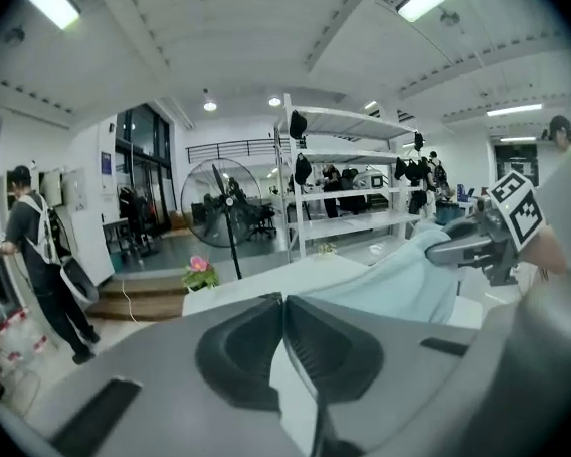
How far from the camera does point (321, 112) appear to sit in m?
1.23

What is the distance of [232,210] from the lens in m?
1.34

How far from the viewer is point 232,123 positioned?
20.167ft

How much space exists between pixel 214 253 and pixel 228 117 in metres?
7.05

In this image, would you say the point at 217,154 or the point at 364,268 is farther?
the point at 217,154

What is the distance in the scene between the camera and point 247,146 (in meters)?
6.50

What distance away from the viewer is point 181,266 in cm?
183.8

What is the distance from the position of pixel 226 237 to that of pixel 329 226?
1.10 metres

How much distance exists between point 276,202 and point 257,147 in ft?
17.94

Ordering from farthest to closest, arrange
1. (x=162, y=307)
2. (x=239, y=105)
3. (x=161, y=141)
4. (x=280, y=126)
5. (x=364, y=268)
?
(x=239, y=105) > (x=161, y=141) > (x=280, y=126) > (x=162, y=307) > (x=364, y=268)

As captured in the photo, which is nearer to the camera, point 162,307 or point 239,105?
point 162,307

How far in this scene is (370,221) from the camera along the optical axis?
5.703ft

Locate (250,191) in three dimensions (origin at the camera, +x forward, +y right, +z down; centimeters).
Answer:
(143.1, -33.8, -35.8)

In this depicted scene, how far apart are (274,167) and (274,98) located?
3.14 meters

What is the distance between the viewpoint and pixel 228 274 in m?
1.97

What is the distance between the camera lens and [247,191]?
1.41m

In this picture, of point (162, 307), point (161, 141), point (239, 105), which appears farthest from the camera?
point (239, 105)

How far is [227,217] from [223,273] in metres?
1.00

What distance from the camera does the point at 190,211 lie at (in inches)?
42.18

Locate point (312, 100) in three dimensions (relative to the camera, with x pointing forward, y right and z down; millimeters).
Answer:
(5100, 1134, -5325)

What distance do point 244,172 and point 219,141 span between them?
6.55 meters

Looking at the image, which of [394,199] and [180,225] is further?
[180,225]

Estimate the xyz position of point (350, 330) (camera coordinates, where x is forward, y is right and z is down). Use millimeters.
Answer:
(67, 34, 53)
